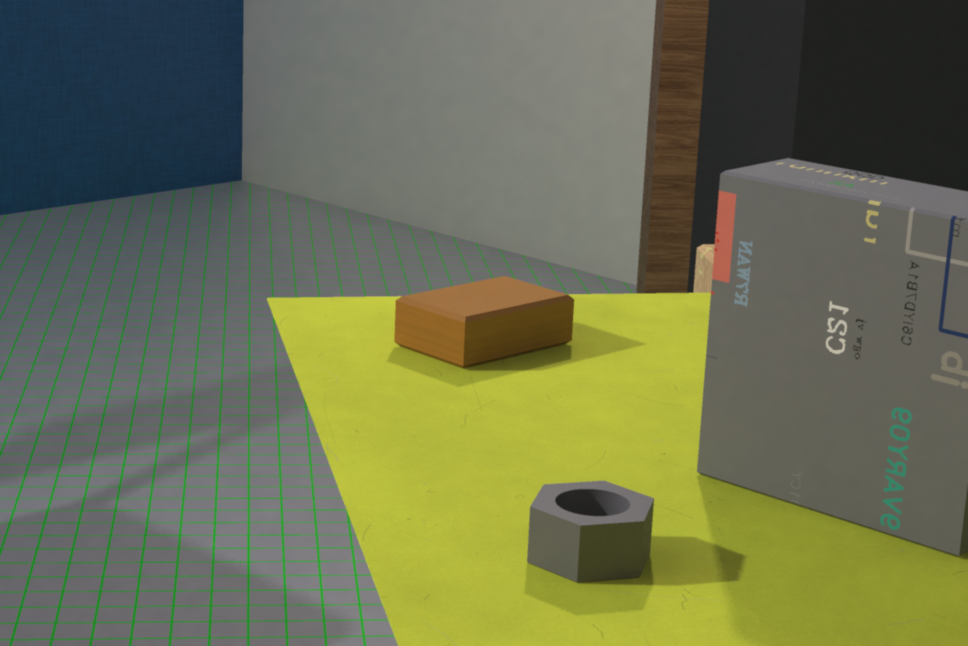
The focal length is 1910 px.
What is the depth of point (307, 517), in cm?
257.7
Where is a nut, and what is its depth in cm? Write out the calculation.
Location: (590, 531)
Endpoints: (528, 528), (650, 535)
Size in pixels = √((650 − 528)² + (535 − 528)²) = 122 px
Actual size ≈ 2.7 cm
Depth = focal length × actual size ÷ size in pixels = 1910 × 2.7 ÷ 122 = 42.3 cm
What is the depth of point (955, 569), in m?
0.436
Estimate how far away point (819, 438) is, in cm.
46.2
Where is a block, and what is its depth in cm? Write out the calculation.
Location: (483, 321)
Endpoints: (394, 339), (573, 304)
Size in pixels = √((573 − 394)² + (339 − 304)²) = 182 px
Actual size ≈ 5.7 cm
Depth = focal length × actual size ÷ size in pixels = 1910 × 5.7 ÷ 182 = 59.8 cm
